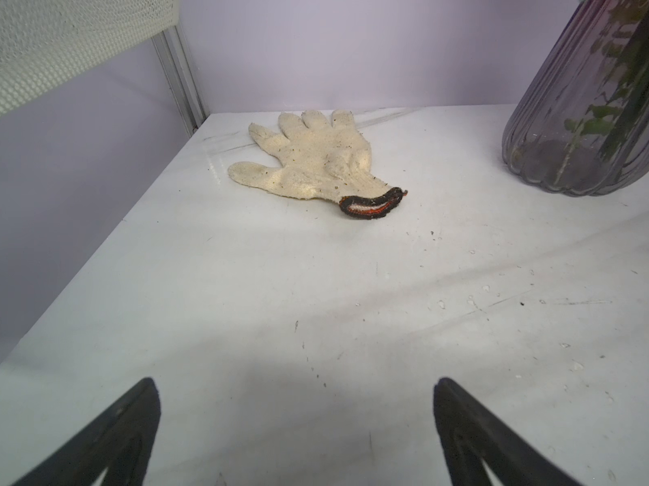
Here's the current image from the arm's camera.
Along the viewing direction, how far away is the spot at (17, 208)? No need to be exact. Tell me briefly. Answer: 21 cm.
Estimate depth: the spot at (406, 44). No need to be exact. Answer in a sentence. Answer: Its depth is about 35 cm.
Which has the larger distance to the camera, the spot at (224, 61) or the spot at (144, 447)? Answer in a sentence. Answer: The spot at (224, 61) sits farther back.
